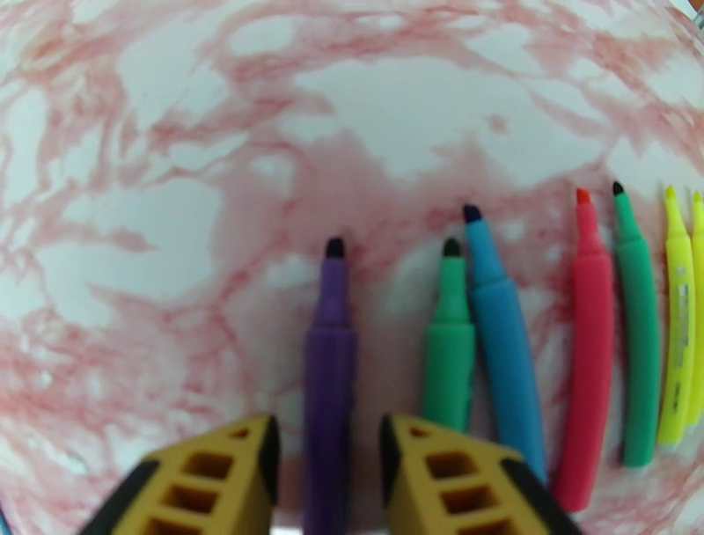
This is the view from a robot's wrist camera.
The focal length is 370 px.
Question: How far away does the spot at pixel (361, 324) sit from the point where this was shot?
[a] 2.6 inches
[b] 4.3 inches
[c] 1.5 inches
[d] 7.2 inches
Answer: b

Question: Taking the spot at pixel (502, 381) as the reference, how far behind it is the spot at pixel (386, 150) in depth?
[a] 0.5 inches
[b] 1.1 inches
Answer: b

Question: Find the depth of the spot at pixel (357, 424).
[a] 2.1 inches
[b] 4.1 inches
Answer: b

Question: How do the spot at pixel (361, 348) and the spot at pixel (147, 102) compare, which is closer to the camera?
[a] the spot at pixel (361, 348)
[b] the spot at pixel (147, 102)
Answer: a

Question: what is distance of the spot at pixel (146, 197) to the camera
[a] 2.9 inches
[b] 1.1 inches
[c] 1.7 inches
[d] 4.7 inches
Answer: d

